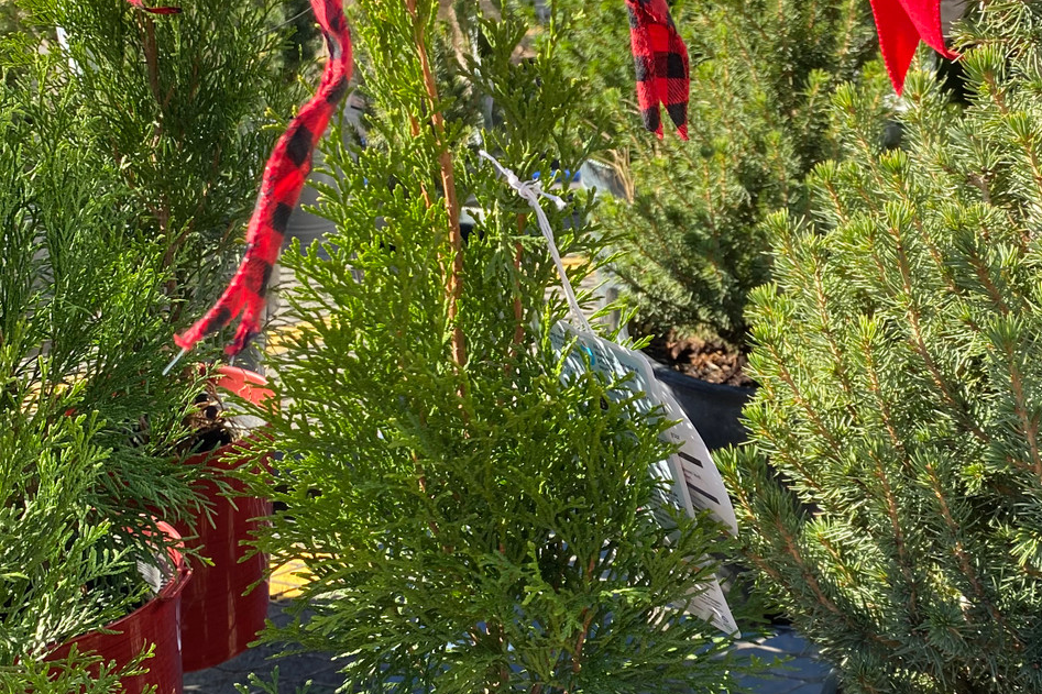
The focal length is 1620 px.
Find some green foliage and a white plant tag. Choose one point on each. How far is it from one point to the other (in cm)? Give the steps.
Green foliage: at (465, 532), depth ≈ 69.9 cm
White plant tag: at (681, 437), depth ≈ 75.4 cm
Gap in the image plane ≈ 10.3 cm
Depth gap = 75.4 - 69.9 = 5.5 cm
Total distance = √(gap in the image plane² + depth gap²) = √(10.3² + 5.5²) = 11.7 cm
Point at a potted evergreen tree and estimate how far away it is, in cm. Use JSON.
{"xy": [168, 73], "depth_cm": 117.5}
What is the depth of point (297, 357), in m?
0.712
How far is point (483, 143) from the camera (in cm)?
72.5
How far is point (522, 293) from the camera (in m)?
0.723
